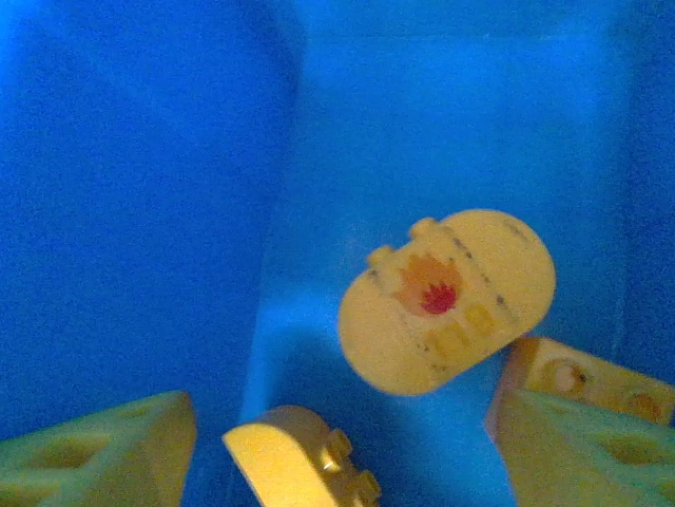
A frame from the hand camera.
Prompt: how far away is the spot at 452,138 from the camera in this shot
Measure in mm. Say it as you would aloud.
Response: one hundred fifty-seven millimetres

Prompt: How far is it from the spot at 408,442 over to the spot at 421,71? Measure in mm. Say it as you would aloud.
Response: one hundred forty millimetres

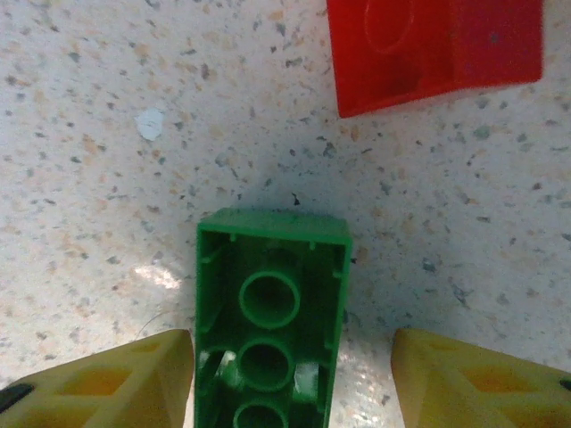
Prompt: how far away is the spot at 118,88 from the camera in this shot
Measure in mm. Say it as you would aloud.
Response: ninety millimetres

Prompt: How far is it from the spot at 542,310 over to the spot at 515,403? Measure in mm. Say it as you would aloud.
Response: forty-four millimetres

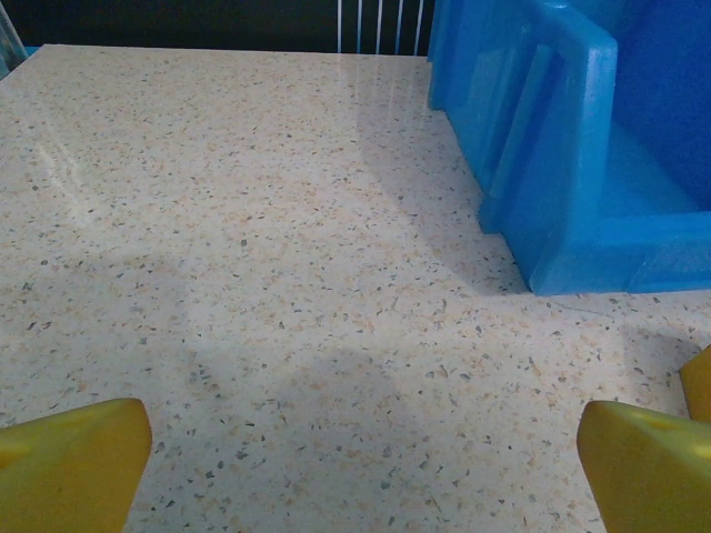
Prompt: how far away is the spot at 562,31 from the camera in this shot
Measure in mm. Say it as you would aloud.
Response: one hundred fifty-four millimetres

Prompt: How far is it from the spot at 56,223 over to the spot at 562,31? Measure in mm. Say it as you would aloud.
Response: two hundred fifty-nine millimetres

